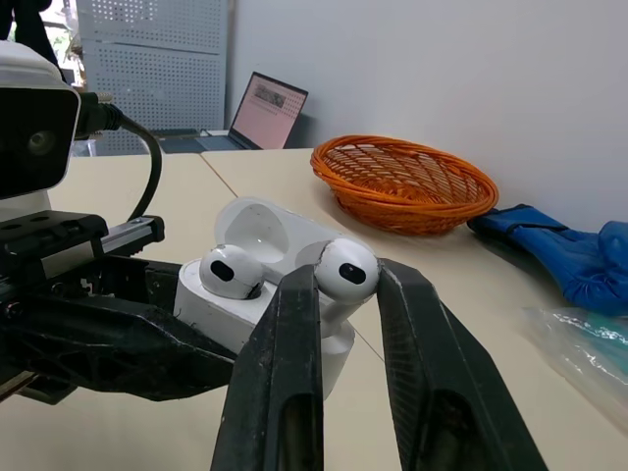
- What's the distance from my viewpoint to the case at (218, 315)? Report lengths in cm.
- Approx. 11 cm
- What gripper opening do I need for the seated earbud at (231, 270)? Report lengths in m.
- Approx. 0.02 m
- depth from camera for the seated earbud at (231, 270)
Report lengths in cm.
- Approx. 12 cm
